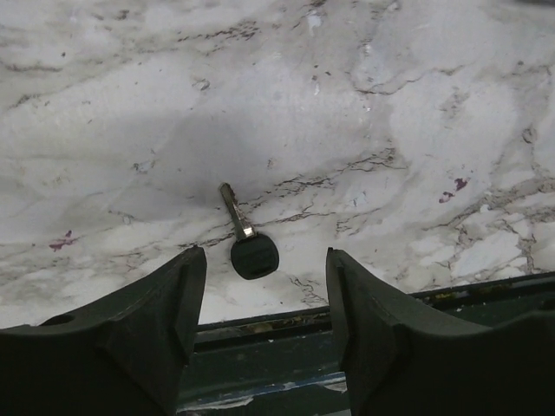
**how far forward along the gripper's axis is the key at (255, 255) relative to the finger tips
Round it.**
2 cm or so.

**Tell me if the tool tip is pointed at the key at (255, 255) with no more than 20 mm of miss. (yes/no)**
no

